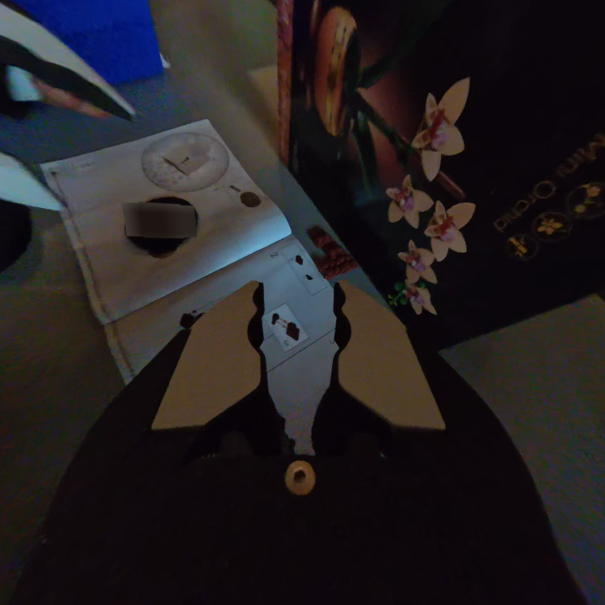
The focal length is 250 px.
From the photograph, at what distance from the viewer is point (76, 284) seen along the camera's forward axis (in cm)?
21.2

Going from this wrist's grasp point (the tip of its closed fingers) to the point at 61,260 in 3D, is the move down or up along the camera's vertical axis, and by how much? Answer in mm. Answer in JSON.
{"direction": "up", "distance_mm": 26}

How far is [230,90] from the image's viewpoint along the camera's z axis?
0.331 metres

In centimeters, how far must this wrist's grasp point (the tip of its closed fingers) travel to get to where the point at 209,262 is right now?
11.9

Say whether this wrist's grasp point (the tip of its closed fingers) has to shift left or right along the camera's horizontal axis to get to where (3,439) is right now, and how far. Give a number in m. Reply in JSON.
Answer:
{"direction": "left", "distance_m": 0.195}

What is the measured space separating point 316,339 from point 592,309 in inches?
10.61

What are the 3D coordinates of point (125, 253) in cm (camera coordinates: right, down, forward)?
(-15.7, -4.3, 22.5)

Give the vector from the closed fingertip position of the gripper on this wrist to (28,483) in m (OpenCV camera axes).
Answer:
(-0.170, 0.124, 0.016)

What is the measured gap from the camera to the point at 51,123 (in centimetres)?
28.2

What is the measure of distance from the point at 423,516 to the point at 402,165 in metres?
0.159

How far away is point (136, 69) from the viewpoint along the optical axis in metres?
0.312

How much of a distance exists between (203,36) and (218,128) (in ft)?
0.678

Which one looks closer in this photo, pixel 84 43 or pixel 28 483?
pixel 28 483

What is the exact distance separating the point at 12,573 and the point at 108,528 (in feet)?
0.661

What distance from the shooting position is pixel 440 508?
4.5 cm

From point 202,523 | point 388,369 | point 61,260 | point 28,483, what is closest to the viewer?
point 202,523

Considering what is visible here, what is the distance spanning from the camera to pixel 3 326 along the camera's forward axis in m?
0.194

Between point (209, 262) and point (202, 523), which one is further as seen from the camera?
point (209, 262)

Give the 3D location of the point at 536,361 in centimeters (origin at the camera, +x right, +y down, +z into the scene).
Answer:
(20.1, 5.1, 21.8)

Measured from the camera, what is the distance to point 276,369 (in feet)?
0.650

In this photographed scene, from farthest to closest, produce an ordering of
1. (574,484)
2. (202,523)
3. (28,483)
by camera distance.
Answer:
(574,484), (28,483), (202,523)

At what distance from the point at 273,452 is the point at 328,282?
14.1 centimetres

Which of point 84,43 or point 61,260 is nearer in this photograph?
point 61,260

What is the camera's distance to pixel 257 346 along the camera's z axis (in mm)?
104

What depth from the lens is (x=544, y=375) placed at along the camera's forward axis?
8.41 inches

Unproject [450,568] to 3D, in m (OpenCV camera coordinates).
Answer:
(0.023, 0.041, 0.039)

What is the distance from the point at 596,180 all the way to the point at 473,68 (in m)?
0.061
